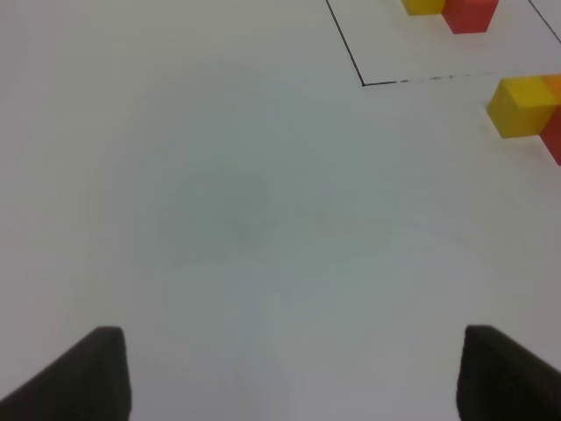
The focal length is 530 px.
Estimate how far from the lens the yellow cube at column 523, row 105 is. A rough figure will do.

Close to 48 centimeters.

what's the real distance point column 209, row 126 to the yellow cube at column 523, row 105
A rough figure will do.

Estimated: 28 centimeters.

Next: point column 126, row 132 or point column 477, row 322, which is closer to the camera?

Point column 477, row 322, it seems.

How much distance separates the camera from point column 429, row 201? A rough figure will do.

I'd estimate 46 centimeters.

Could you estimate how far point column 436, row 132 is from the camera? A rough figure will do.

It's about 51 centimeters away.

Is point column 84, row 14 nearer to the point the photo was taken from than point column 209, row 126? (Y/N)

N.

